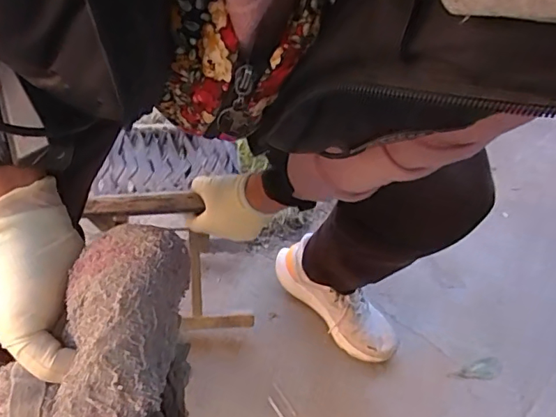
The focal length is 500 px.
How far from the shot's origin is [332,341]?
88.8cm

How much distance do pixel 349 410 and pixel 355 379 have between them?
0.199ft

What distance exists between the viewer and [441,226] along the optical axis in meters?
0.59

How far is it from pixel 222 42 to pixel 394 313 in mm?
838

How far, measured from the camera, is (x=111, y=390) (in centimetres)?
24.5

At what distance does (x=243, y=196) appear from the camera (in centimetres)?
57.9

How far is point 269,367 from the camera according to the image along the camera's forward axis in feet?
2.69

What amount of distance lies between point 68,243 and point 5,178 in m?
0.06

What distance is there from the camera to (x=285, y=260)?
0.94 meters

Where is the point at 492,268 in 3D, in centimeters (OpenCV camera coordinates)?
(45.8, 13.2, 111.7)

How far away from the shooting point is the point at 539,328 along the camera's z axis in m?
0.99

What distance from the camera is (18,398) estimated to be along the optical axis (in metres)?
0.26

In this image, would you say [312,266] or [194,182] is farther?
[312,266]

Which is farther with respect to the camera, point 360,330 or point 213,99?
point 360,330

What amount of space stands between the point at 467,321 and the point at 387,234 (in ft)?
1.53

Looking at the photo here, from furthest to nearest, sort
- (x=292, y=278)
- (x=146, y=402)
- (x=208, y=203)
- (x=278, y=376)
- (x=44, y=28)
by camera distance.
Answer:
(x=292, y=278) > (x=278, y=376) > (x=208, y=203) > (x=146, y=402) > (x=44, y=28)

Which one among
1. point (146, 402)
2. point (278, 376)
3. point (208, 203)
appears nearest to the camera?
point (146, 402)

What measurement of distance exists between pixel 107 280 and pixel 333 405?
0.62 meters

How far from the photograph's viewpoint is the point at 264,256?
3.348 feet

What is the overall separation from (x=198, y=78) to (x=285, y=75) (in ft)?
0.14

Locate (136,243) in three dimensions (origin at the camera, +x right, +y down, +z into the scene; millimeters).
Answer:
(-88, 22, 304)

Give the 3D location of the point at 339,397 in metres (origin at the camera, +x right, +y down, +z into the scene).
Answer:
(0.100, 0.313, 0.818)

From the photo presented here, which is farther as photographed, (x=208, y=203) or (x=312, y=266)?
(x=312, y=266)
